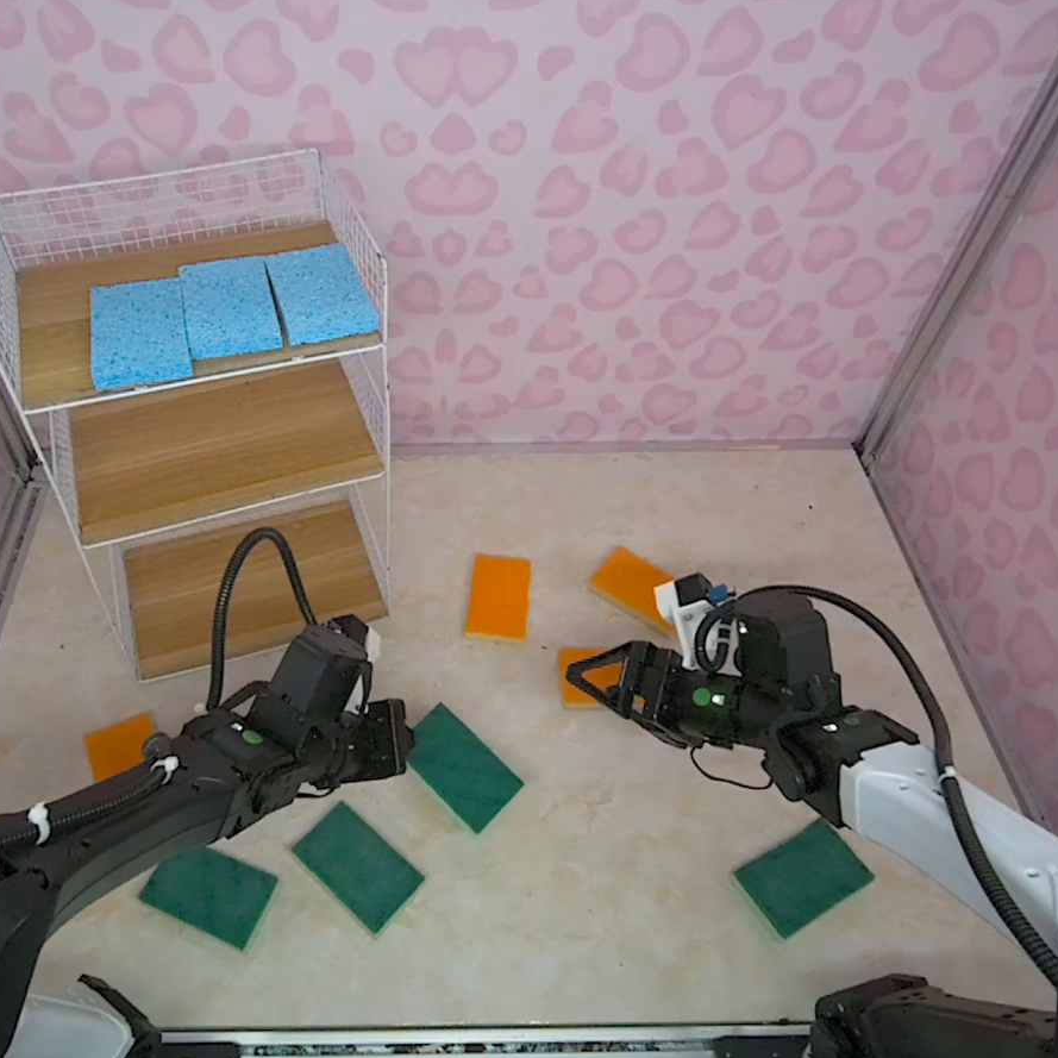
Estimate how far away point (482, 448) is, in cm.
125.0
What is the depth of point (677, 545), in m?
1.131
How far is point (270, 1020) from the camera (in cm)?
79.2
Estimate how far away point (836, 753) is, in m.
0.612
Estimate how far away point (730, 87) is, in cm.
90.4
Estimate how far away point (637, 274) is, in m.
1.065
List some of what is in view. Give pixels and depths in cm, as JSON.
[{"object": "orange sponge near shelf", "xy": [499, 589], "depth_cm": 107.3}]
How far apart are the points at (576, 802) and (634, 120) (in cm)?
71.2
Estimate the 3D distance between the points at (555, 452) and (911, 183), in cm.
51.2
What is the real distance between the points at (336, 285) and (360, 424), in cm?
17.3
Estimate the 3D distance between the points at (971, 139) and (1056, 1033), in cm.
86.3
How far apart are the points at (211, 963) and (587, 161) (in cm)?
89.1
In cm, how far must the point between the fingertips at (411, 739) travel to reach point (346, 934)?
18.8
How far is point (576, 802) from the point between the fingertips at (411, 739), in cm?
19.0
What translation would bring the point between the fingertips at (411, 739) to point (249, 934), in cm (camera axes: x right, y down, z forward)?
-15.0, 16.8, -5.0
